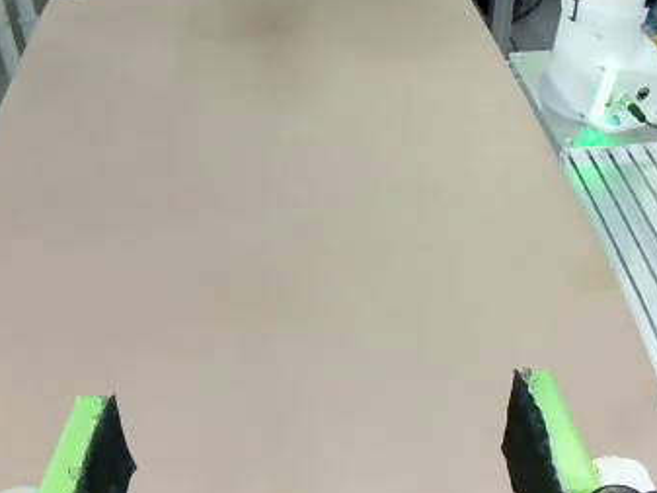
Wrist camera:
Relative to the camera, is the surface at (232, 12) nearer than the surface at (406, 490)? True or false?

false

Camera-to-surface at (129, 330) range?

roughly 0.545 m

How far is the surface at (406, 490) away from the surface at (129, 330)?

roughly 0.249 m

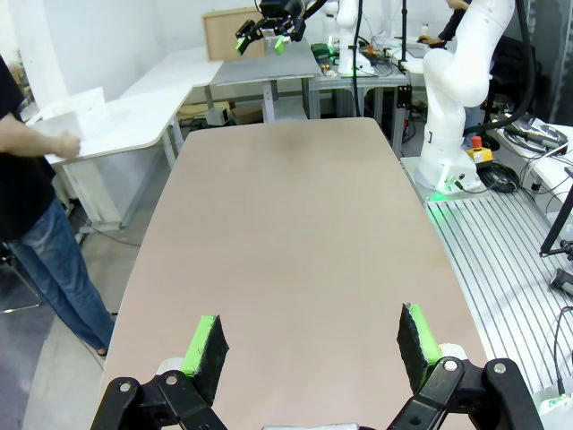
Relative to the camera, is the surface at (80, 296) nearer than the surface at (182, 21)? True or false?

true

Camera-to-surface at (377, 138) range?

roughly 0.903 m

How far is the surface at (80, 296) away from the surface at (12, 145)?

roughly 0.681 m

